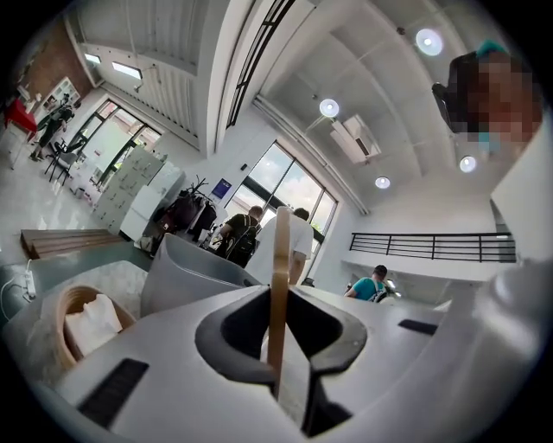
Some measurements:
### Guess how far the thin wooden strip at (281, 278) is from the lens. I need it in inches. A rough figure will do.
3 inches

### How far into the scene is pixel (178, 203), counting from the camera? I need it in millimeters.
1969 millimeters

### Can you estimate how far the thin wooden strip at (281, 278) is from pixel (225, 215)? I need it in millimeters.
3103 millimeters

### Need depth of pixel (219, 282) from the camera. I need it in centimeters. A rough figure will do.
28 centimeters

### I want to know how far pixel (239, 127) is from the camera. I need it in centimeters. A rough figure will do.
327 centimeters

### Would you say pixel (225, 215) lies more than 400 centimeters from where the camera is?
no

